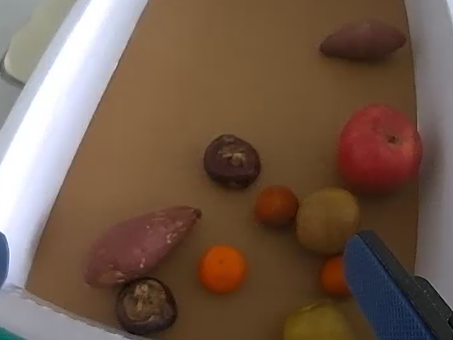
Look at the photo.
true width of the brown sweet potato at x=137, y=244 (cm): 3.8
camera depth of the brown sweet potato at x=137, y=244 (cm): 26.7
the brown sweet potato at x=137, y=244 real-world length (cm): 8.1
